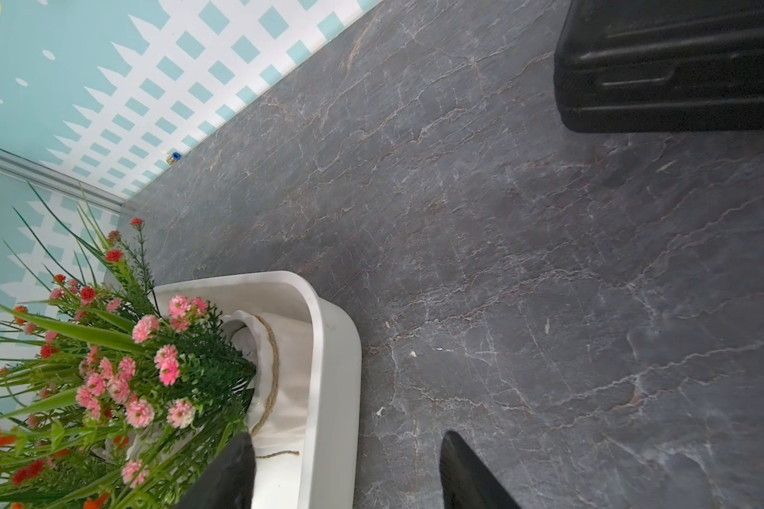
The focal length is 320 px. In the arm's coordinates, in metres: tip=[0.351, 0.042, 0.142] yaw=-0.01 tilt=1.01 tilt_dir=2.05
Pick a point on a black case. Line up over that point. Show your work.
Black case: pixel (667, 64)
Where the gripper would land: (478, 436)
Offset right in the picture ~ 0.115 m
Offset up in the picture ~ 0.142 m
Picture right, in the arm's axes = (cos(yaw), sin(yaw)) = (cos(-0.01), sin(-0.01)) = (1.000, -0.010)
Picture up, in the arm's axes = (-sin(yaw), cos(yaw)) = (0.010, 1.000)
Move = offset right * picture right + offset up * picture up = 0.115 * (1.000, -0.010) + 0.142 * (0.010, 1.000) = (0.116, 0.141) m
New position = tip + move = (0.351, 0.042) + (0.116, 0.141) = (0.467, 0.183) m
Distance to move = sqrt(0.116**2 + 0.141**2) = 0.183 m
Lined up to begin with (within 0.02 m)? 0.183 >= 0.02, so no
